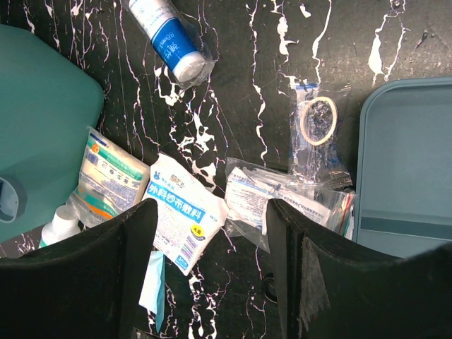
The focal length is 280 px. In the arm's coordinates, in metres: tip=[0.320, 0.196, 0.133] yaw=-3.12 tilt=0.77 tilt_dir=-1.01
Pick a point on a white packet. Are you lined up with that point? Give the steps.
White packet: at (192, 215)
Where the gripper would land if lowered straight down: (272, 163)
Gap right in the picture ≈ -0.069 m
Gap up in the picture ≈ -0.054 m
Picture right, in the arm's axes = (cos(yaw), sin(yaw)) = (cos(-3.12), sin(-3.12)) = (-1.000, -0.022)
Picture up, in the arm's axes = (-sin(yaw), cos(yaw)) = (0.022, -1.000)
Move = gap right × picture right + gap up × picture up = -0.069 × (-1.000, -0.022) + (-0.054) × (0.022, -1.000) = (0.068, 0.056) m
Goal = tip + move = (0.320, 0.196) + (0.068, 0.056) = (0.388, 0.252) m
Distance to move = √(0.068² + 0.056²) = 0.088 m
Lined up (within 0.02 m)? 0.088 ≥ 0.02, so no
